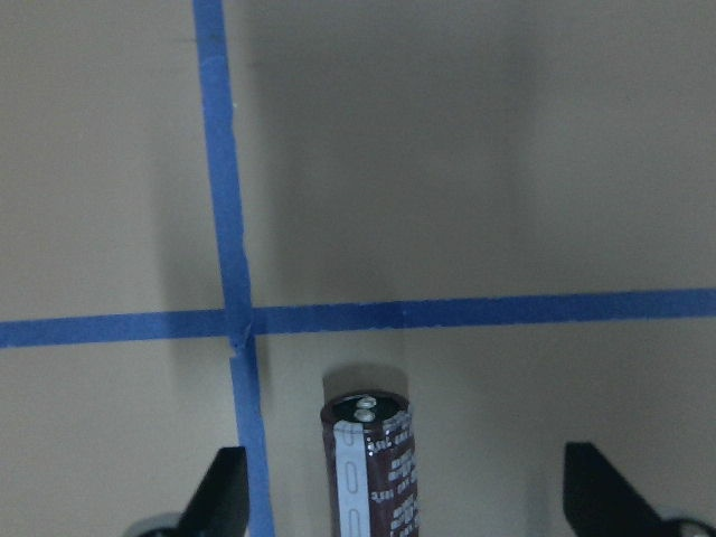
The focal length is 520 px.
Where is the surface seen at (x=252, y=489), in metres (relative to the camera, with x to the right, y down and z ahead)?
(-0.042, 0.084, 0.195)

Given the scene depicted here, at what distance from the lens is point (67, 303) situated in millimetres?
189

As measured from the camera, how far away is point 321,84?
6.69 inches

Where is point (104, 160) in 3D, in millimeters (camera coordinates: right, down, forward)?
(-90, -37, 180)

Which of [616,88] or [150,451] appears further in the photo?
[150,451]

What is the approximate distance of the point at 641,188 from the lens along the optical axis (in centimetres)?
17.0

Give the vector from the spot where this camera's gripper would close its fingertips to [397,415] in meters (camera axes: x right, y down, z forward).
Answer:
(-0.001, -0.012, 0.001)

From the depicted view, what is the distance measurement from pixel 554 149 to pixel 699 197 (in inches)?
1.98

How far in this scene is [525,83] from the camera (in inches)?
6.53

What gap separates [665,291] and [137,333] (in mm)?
186

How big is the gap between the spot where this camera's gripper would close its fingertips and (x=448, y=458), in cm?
3.5

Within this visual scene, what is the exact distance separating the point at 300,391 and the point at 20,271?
0.11 meters

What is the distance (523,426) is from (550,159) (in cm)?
9.4

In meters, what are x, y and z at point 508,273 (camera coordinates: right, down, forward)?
(0.050, 0.002, 0.176)

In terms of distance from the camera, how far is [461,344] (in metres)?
0.18

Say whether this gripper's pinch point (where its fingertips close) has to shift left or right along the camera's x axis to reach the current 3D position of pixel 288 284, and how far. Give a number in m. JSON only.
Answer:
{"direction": "left", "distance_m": 0.038}

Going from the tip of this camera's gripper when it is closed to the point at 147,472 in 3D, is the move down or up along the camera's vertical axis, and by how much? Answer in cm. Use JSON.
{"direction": "down", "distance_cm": 2.0}

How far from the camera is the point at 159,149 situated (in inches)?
7.01

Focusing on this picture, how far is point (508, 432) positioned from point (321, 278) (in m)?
0.09

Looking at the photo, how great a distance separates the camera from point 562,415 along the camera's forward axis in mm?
184

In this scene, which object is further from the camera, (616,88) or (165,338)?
(165,338)

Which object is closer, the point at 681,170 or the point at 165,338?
the point at 681,170

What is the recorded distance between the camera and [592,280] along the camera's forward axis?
17.5cm

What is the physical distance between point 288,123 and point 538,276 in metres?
0.10

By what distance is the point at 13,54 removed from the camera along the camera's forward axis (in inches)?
6.88
